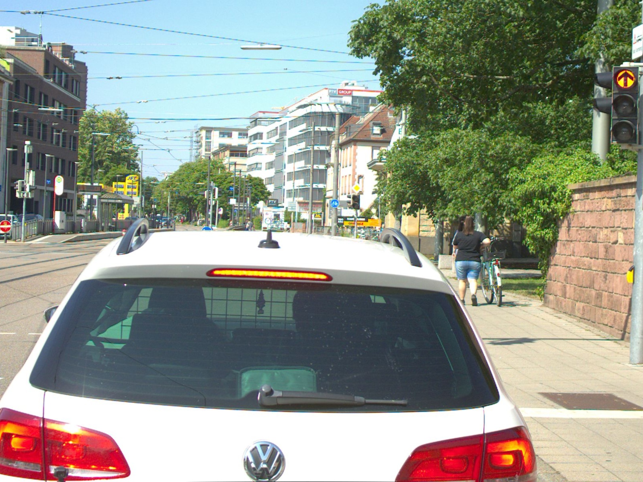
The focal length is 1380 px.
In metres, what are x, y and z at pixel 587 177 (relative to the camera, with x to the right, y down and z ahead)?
(4.16, -0.98, 21.63)

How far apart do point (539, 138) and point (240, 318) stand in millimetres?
35166

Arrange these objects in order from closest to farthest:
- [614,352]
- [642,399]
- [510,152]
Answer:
[642,399]
[614,352]
[510,152]

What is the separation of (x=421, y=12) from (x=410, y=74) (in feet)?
10.9

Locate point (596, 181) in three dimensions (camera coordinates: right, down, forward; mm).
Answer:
(4287, -917, 21499)

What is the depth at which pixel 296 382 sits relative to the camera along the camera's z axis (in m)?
3.70

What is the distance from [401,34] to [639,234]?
35.3 feet

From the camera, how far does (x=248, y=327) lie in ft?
12.8

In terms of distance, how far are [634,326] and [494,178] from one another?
68.6ft

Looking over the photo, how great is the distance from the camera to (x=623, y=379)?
13530mm

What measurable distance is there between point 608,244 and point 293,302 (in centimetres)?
1629

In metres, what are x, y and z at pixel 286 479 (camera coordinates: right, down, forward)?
(-0.09, 0.61, 3.52)

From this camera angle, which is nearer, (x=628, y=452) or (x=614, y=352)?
(x=628, y=452)

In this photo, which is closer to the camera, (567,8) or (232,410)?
(232,410)

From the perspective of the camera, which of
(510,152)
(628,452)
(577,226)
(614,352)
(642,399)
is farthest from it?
(510,152)

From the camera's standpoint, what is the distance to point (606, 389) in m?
12.6

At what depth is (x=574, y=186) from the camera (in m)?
21.5

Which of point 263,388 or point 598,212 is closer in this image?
point 263,388

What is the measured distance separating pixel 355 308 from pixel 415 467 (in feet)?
1.69

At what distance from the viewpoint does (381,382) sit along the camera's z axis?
3687 mm

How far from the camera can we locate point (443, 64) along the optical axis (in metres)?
27.8

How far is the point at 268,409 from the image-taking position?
349 cm

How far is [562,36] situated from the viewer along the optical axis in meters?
27.6
